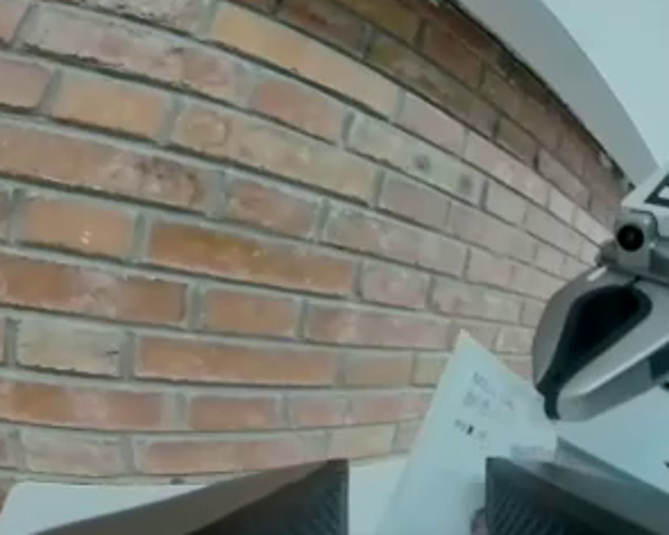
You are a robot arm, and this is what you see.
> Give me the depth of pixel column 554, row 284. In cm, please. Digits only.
62
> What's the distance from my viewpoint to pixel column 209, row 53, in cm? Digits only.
33
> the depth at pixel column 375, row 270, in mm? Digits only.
438
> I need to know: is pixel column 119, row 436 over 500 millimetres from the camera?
no
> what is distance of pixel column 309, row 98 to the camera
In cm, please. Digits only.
38
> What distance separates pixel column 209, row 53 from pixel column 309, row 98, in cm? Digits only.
12
